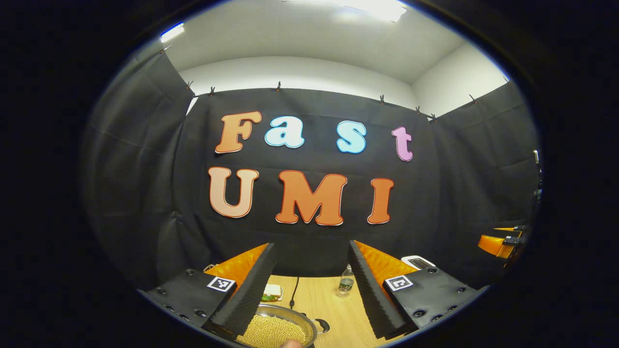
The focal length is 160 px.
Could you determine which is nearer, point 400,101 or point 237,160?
point 237,160

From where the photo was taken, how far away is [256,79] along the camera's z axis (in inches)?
44.06

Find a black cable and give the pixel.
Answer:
(292,303)

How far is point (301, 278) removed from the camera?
27.42 inches

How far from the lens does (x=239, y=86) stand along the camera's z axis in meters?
1.095

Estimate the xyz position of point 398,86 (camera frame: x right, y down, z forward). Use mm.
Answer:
(1038, -1165, 1284)

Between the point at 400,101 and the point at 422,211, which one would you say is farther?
the point at 400,101

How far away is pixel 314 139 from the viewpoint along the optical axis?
83.9cm

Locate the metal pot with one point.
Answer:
[275,329]

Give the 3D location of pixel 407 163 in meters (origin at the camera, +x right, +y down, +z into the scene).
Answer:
(0.634, -0.081, 0.847)

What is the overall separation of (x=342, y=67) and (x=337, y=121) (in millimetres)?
997

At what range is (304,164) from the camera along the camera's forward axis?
0.817 metres

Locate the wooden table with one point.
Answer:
(333, 309)

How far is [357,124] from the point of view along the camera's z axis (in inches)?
33.52

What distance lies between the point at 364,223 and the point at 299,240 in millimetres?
381

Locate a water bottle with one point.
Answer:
(345, 280)

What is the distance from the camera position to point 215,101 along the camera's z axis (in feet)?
2.746

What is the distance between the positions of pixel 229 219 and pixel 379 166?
0.925m

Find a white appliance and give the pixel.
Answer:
(418,262)

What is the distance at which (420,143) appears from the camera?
85.4cm

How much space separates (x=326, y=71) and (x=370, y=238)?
163.4 cm
